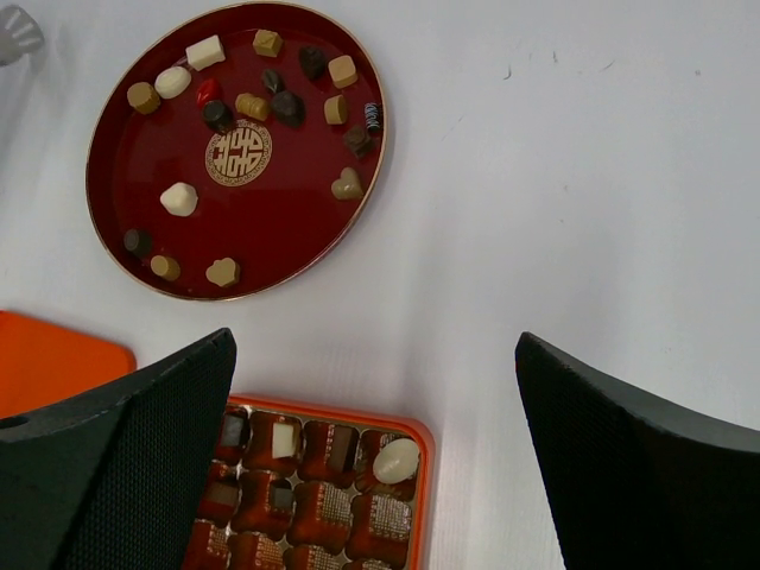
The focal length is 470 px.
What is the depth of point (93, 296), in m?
0.450
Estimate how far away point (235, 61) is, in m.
0.469
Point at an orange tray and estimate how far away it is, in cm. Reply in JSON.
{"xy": [341, 521], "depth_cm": 34.8}
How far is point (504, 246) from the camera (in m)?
0.380
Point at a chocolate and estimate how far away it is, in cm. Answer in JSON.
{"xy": [312, 59], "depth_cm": 43.6}
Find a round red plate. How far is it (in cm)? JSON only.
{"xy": [276, 222], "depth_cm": 42.2}
